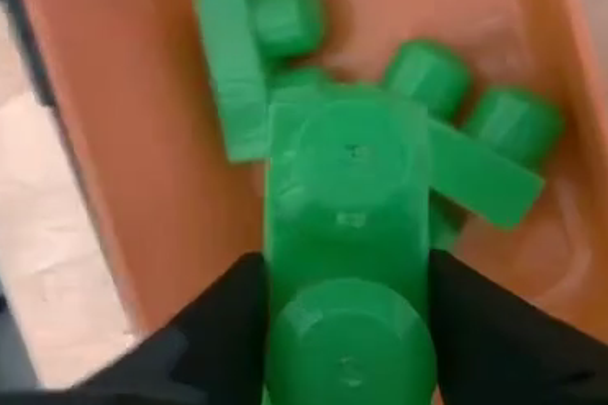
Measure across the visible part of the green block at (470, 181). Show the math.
Actual size ≈ 1.9 cm
Edge pixels: (459, 203), (489, 148)
Size in pixels = √((489 − 459)² + (203 − 148)²) = 63 px
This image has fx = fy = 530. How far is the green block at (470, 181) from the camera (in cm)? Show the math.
Distance = focal length × actual size ÷ size in pixels = 530 × 1.9 ÷ 63 = 16.0 cm
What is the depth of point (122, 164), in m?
0.186
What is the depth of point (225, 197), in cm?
21.5
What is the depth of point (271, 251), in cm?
9.4
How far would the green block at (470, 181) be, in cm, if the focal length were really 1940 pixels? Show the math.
Distance = focal length × actual size ÷ size in pixels = 1940 × 1.9 ÷ 63 = 58.5 cm
